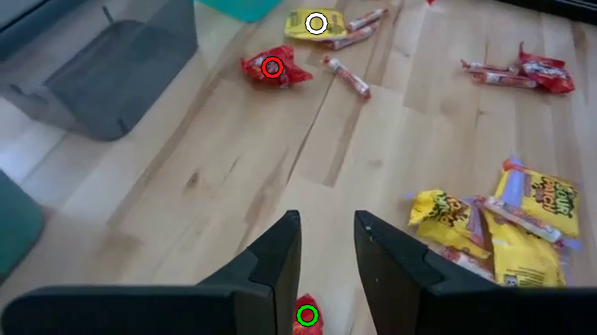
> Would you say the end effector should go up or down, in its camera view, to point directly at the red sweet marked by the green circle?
down
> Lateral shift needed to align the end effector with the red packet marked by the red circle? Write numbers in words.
four centimetres to the left
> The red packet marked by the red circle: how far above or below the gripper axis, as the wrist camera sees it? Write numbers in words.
five centimetres up
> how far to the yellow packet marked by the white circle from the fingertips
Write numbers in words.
thirty-six centimetres
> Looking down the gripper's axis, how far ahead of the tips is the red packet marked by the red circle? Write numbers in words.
twenty-six centimetres
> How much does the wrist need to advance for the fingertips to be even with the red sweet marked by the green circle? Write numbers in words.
eight centimetres
